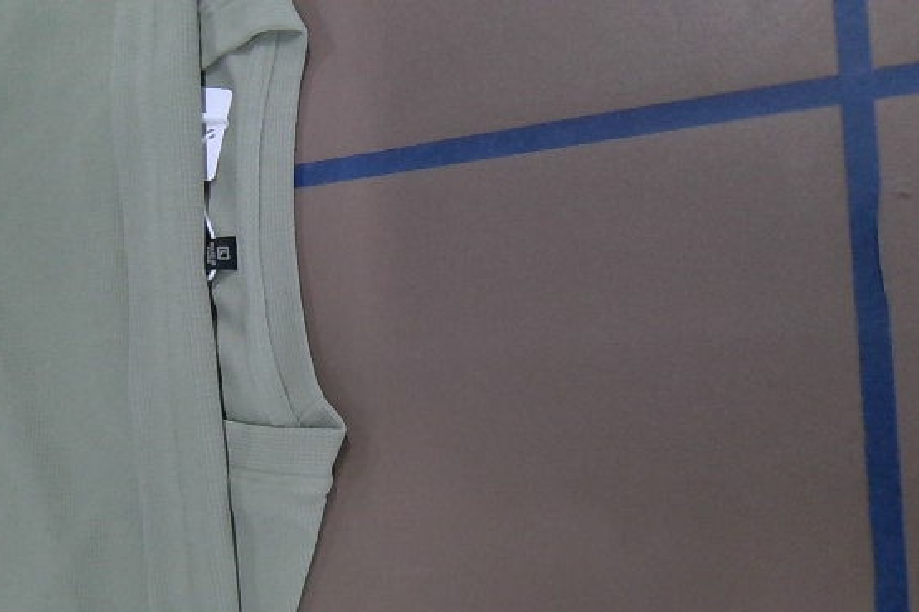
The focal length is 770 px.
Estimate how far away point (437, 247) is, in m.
0.29
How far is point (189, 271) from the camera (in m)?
0.32
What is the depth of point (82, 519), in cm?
33.8
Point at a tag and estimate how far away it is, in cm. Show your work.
Location: (218, 98)
Edges: (218, 88), (218, 161)
Size in the image = 161 - 88 = 73 px
Physical size ≈ 3.1 cm
Depth = focal length · physical size / size in the image = 770 · 3.1 / 73 = 32.7 cm
